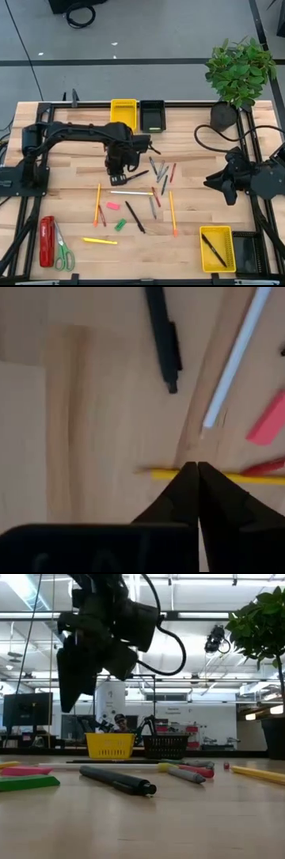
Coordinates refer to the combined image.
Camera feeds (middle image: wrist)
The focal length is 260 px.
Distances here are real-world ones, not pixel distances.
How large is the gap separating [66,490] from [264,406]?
162 mm

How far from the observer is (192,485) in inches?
3.14

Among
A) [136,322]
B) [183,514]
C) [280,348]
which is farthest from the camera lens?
[280,348]

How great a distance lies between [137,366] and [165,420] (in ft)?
0.14

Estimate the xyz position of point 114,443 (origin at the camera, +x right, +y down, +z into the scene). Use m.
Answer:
(-0.019, 0.010, 0.183)

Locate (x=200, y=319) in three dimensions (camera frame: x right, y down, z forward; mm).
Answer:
(35, -65, 149)

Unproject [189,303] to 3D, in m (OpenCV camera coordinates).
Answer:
(0.027, -0.072, 0.144)

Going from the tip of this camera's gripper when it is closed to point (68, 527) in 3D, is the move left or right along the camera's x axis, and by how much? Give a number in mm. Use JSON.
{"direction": "left", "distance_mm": 36}

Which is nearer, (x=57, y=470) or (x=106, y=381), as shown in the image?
(x=106, y=381)

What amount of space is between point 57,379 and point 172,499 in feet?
0.37

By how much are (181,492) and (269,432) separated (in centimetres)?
15.6

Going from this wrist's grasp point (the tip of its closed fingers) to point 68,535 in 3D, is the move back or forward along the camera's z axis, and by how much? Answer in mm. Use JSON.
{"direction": "back", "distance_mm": 71}

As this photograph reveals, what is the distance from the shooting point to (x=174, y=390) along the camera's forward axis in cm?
16.5

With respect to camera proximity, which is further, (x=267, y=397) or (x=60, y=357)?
(x=267, y=397)

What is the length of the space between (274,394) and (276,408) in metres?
0.01

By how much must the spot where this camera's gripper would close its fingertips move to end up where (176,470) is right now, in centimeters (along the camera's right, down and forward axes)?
(0.3, 1.3, 9.9)

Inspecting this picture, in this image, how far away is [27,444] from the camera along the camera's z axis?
0.568 ft

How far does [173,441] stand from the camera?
0.19 metres

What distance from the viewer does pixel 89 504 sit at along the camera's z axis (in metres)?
0.21

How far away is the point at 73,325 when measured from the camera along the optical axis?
14.2 centimetres

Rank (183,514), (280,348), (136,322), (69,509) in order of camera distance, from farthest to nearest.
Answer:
(69,509)
(280,348)
(136,322)
(183,514)

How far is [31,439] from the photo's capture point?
0.17 metres

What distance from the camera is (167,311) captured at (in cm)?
14.4

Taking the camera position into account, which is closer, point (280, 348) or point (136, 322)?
point (136, 322)

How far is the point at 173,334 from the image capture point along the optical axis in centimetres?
14.9

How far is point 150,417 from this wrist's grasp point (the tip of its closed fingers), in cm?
7.8

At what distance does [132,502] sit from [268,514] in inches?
6.50
